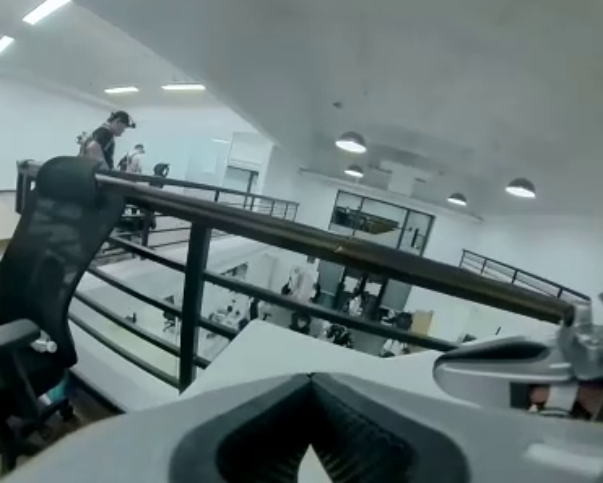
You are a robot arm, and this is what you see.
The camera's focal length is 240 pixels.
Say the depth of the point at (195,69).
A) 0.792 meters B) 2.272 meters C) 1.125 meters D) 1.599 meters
B
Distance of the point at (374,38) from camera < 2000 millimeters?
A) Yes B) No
B
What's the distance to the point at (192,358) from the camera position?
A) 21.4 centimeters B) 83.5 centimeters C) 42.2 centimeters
B
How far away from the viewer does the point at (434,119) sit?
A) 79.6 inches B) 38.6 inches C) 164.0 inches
C
